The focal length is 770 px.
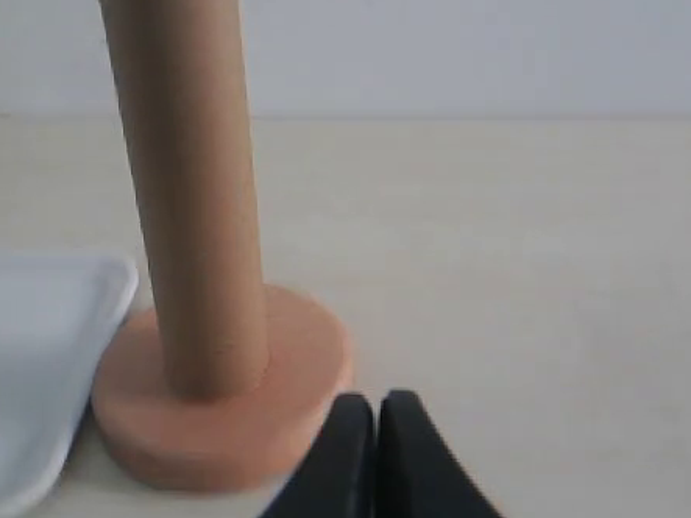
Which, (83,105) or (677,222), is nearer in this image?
(677,222)

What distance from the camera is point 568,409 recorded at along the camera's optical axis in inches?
15.17

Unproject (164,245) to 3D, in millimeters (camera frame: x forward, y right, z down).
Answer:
(329, -76, -6)

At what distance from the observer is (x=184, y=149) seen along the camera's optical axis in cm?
30.2

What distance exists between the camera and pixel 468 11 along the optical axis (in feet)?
2.027

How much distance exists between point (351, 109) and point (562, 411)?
1.219 ft

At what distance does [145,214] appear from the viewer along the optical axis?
0.325 meters

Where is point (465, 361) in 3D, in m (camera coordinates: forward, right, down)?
(0.417, 0.066, 0.056)

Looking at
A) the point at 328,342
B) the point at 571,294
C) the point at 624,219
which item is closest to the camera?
the point at 328,342

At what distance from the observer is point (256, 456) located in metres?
0.349

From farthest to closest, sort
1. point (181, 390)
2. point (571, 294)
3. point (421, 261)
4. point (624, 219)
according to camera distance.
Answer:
point (624, 219), point (421, 261), point (571, 294), point (181, 390)

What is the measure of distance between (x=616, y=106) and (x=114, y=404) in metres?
0.489

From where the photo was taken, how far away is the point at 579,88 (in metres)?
0.648

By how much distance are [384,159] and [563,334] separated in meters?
0.243

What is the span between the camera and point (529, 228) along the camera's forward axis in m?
0.529

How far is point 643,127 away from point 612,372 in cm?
33.2

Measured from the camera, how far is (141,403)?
0.370 m

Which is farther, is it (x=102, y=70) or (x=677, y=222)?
(x=102, y=70)

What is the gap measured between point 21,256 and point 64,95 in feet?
0.768

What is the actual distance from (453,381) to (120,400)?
166 mm

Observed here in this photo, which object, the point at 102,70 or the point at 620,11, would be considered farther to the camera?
the point at 102,70

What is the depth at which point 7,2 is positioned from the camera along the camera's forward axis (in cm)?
63.9

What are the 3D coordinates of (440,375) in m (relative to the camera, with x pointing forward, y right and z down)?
(0.409, 0.051, 0.062)
